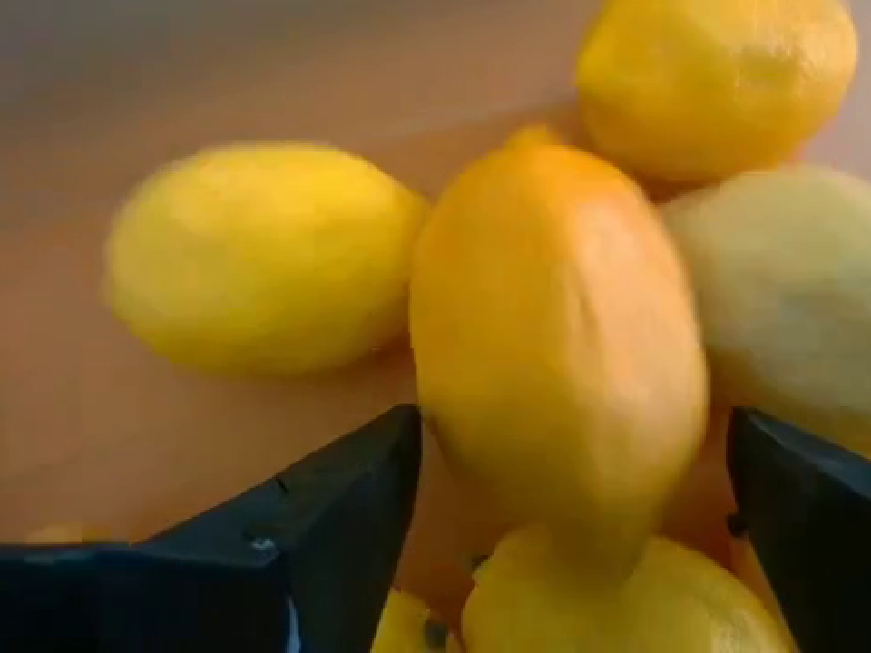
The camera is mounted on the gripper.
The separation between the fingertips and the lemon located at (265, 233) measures 70 millimetres.
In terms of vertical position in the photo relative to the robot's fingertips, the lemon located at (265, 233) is further up.
